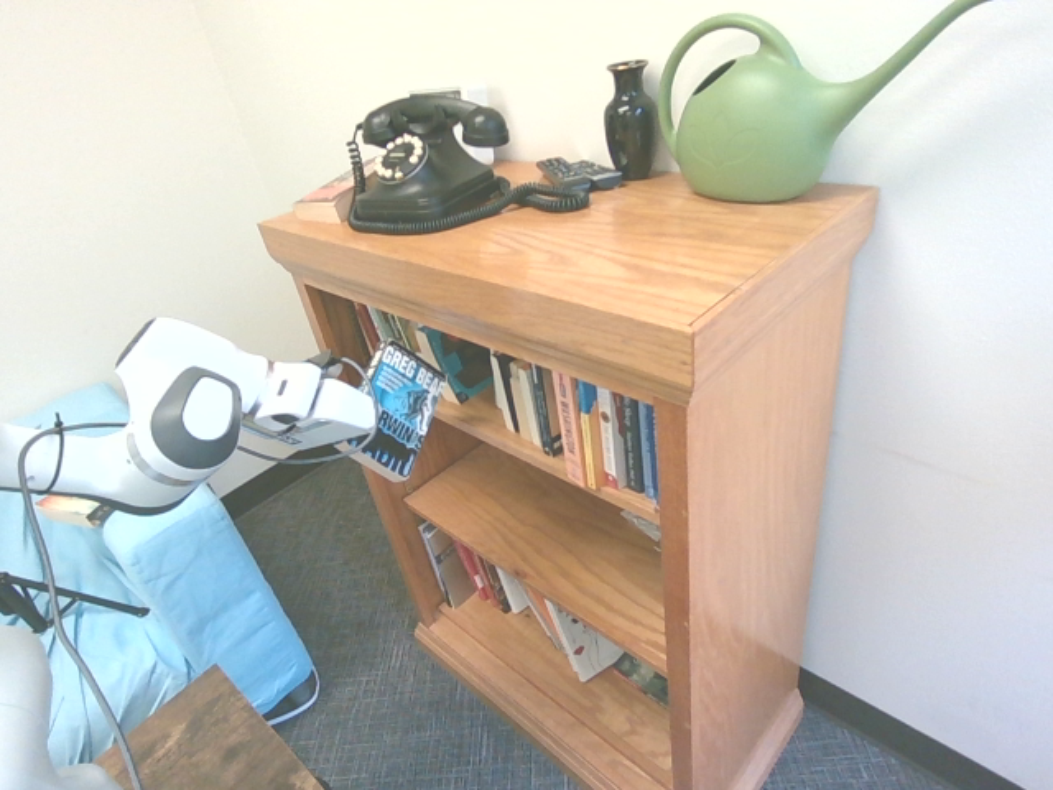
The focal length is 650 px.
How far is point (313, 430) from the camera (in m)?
0.80
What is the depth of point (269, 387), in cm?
73.5
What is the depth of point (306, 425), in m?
0.79
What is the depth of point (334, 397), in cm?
73.5
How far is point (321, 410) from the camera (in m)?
0.73
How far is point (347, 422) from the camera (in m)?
0.74
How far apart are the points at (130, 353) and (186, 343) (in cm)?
5.2
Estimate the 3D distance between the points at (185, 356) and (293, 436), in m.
0.20
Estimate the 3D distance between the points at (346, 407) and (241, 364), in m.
0.12
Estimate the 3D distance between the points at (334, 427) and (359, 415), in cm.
4.3
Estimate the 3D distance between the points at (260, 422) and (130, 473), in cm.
13.7
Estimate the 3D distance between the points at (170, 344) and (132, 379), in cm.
4.9
